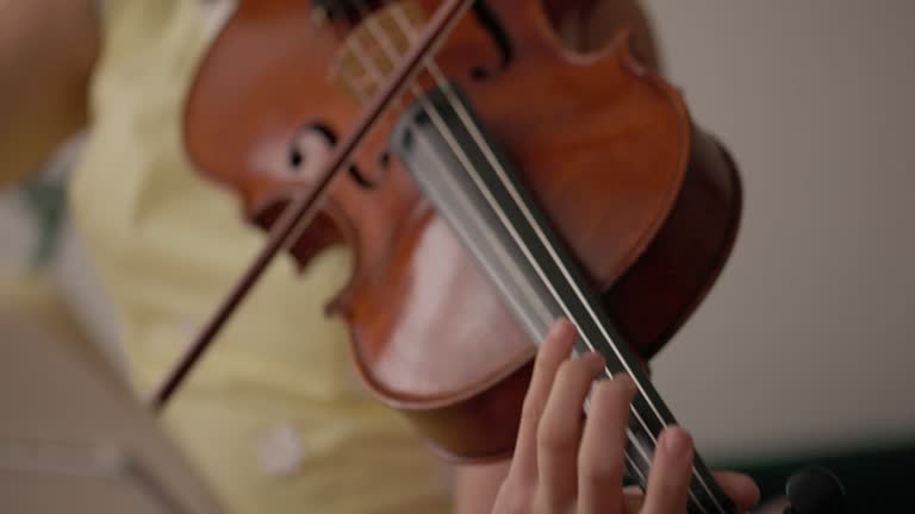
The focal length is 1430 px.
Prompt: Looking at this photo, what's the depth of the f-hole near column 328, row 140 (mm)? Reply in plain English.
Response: The f-hole near column 328, row 140 lies at roughly 742 mm from the camera.

